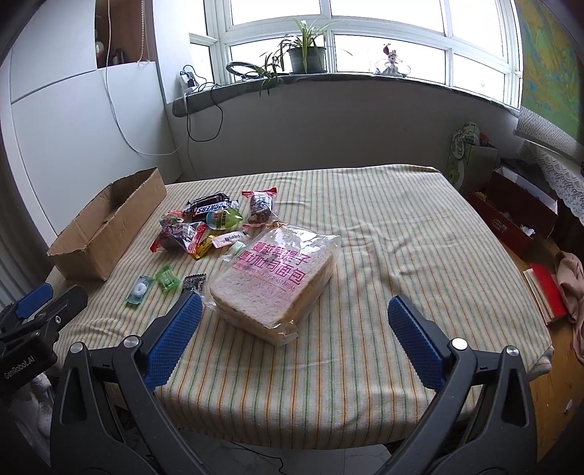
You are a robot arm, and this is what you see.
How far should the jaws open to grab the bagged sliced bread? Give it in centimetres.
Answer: 8.7 centimeters
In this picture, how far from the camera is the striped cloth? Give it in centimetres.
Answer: 13.9 centimeters
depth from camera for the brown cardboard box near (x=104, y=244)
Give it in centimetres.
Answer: 23.5 centimeters
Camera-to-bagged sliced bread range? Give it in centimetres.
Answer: 17.5 centimeters
